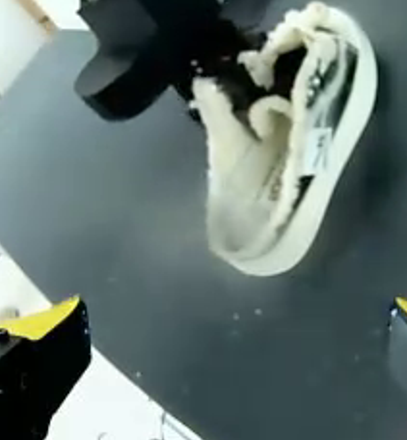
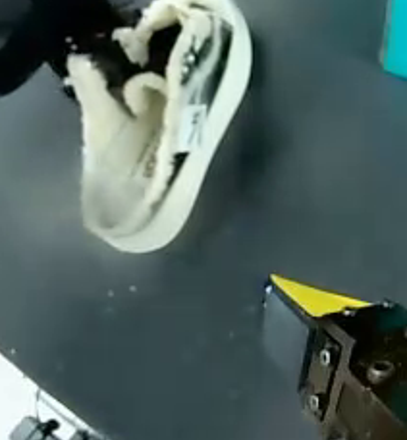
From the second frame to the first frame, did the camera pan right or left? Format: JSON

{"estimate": "left"}

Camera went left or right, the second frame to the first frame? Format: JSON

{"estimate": "left"}

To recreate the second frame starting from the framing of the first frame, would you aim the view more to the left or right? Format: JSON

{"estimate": "right"}

